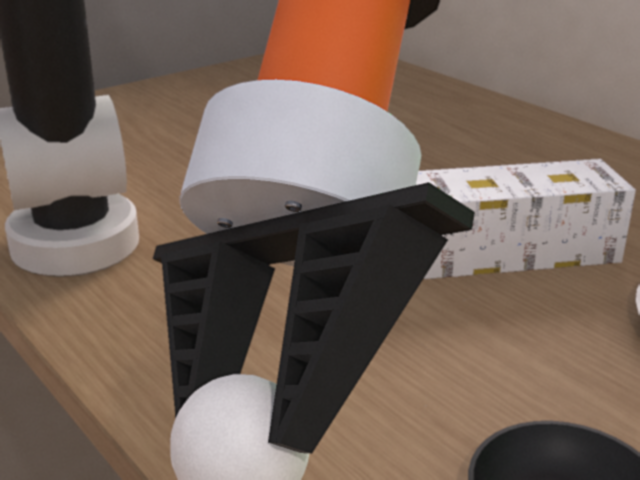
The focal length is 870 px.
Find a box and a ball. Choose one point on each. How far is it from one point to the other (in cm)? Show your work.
Box: pixel (534, 217), depth ≈ 73.0 cm
Ball: pixel (231, 434), depth ≈ 23.0 cm
Offset across the image ≈ 21.6 cm
Depth offset = 73.0 − 23.0 = 50.0 cm
Distance = √(offset across the image² + depth offset²) = √(21.6² + 50.0²) = 54.5 cm
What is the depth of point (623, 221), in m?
0.746
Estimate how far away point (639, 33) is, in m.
1.023
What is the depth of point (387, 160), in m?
0.253
